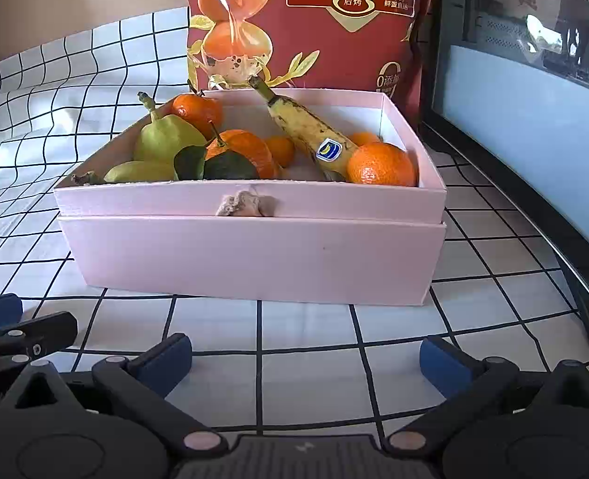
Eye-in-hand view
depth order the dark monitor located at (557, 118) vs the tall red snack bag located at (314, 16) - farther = the tall red snack bag
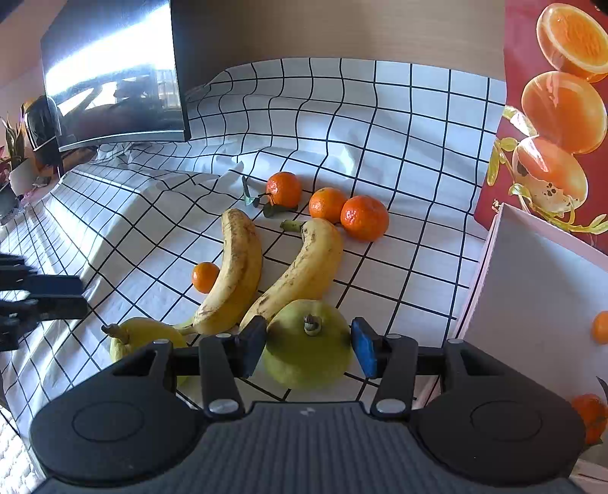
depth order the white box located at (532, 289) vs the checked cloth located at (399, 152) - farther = the checked cloth
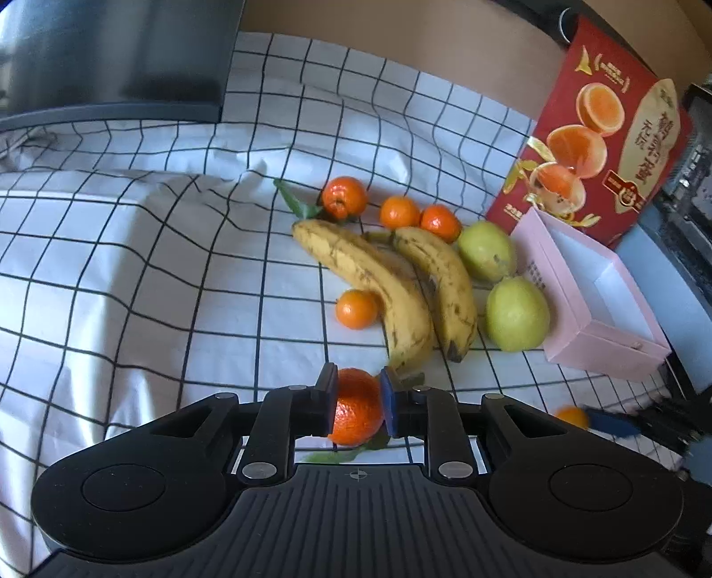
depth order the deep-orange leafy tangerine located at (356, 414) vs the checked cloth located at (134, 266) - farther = the checked cloth
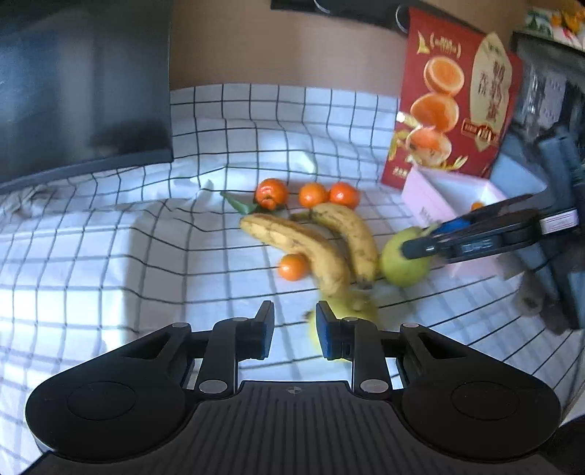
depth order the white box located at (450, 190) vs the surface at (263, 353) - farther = the white box located at (450, 190)
